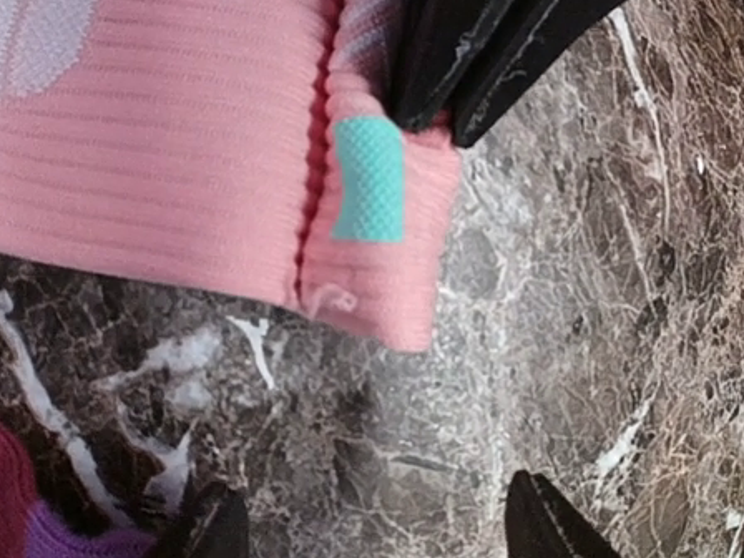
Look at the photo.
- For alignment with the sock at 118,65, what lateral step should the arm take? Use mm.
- Probably 48 millimeters left.
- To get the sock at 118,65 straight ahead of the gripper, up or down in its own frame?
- Move up.
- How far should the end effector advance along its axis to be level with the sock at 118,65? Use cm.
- About 3.5 centimeters along the axis.
